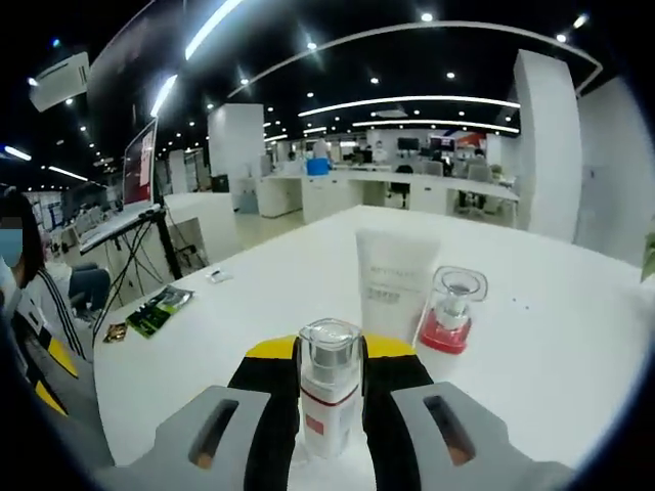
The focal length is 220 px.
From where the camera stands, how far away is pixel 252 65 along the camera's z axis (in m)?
2.523

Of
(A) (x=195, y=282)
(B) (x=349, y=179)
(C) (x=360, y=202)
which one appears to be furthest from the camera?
(C) (x=360, y=202)

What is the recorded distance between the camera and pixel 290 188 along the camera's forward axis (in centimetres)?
376.4

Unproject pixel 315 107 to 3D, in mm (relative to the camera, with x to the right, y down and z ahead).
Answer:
(-355, -3420, 4782)

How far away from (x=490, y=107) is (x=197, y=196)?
6.431m

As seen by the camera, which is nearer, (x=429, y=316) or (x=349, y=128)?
(x=429, y=316)

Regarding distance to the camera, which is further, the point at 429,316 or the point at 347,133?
the point at 347,133

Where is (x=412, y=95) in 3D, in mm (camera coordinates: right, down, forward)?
(1867, -3276, 3789)

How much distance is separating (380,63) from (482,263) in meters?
3.935

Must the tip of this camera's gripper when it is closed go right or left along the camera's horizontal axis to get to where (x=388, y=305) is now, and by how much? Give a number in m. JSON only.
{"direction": "right", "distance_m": 0.032}

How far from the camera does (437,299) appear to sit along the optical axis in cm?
13.1

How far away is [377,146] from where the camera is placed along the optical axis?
5.147 metres

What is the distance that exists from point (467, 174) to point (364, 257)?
12.957 ft

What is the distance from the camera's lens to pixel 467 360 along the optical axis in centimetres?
21.2

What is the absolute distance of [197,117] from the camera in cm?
392.5

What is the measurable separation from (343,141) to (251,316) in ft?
18.907

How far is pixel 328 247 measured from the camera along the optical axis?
0.602 metres

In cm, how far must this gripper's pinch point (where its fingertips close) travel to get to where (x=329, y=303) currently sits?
24.5

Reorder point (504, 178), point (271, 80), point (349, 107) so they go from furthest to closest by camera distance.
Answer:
point (349, 107)
point (504, 178)
point (271, 80)

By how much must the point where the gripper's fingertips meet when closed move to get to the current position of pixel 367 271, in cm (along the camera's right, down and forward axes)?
(1.6, -3.4, 2.7)

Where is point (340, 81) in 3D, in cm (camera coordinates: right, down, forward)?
(21.6, -326.1, 352.4)

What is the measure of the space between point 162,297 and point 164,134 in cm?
614.7

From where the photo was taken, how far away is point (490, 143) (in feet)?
13.294

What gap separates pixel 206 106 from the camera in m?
3.586

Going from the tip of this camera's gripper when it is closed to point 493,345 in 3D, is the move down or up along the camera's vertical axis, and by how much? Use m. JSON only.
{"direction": "down", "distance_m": 0.096}

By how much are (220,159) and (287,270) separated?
463.0 centimetres

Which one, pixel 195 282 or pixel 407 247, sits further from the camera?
pixel 195 282
